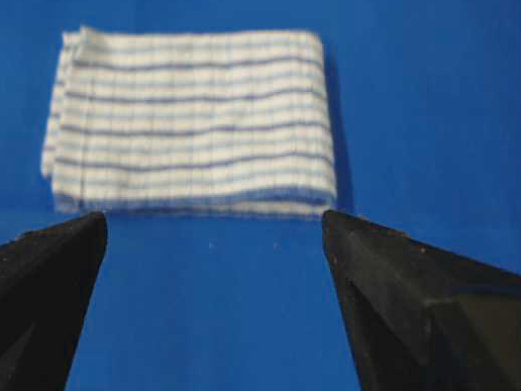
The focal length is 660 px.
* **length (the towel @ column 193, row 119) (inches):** 7.5
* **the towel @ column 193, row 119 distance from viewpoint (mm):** 412
